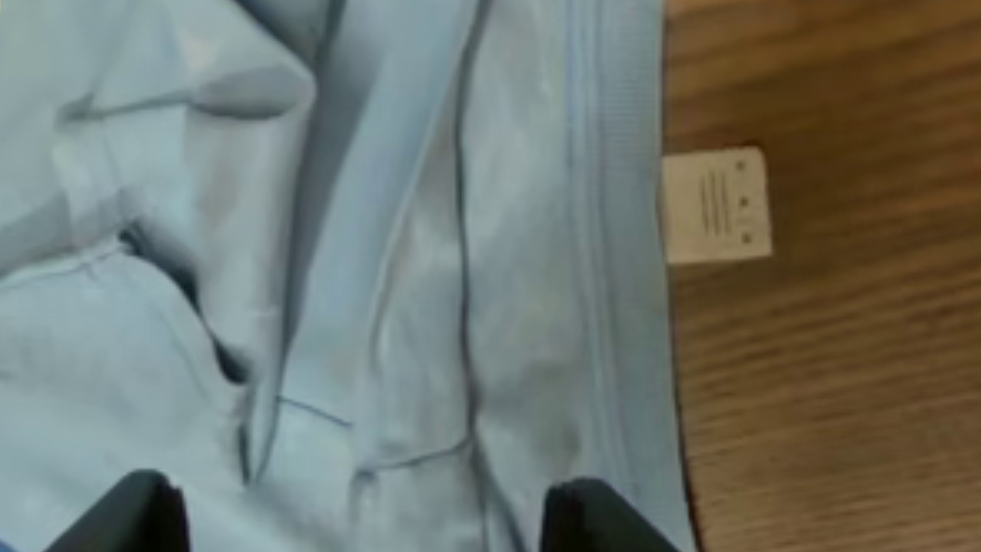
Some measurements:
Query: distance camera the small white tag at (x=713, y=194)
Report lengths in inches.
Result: It's roughly 10.0 inches from the lens.
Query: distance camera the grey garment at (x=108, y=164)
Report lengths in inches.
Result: It's roughly 11.0 inches from the lens.
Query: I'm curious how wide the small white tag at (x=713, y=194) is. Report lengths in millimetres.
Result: 24 millimetres wide.
